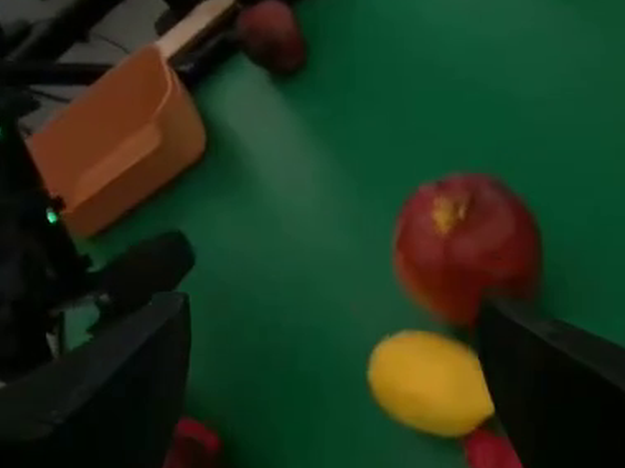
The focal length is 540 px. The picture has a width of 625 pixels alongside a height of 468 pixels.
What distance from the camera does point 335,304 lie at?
0.377 m

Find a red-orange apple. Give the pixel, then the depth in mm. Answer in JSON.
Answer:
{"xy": [467, 244], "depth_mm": 256}

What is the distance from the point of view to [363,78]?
0.486 m

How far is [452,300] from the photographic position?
10.52 inches

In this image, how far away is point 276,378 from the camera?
37.0 cm

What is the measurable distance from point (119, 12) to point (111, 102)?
1.421 ft

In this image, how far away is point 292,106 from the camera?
51.8 centimetres

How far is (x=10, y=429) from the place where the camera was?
55 mm

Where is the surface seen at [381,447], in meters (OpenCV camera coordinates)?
(0.039, 0.122, 0.310)

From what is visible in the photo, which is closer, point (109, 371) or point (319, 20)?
point (109, 371)

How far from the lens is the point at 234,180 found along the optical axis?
505 mm

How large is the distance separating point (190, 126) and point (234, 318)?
0.209 metres

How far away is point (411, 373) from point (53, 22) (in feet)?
2.864

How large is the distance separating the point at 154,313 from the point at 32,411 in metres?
0.034

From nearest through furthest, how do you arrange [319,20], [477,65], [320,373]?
[320,373] → [477,65] → [319,20]

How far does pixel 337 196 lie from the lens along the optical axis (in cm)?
42.8

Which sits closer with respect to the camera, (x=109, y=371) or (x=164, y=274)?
(x=109, y=371)

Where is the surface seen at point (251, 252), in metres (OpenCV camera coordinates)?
(-0.051, 0.016, 0.445)
